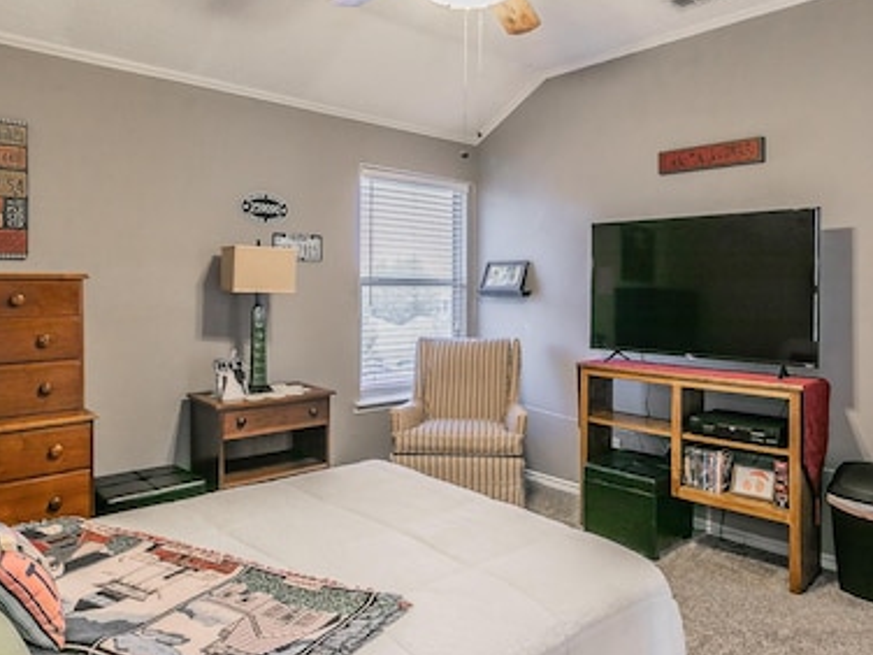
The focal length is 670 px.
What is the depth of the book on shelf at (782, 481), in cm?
303.5
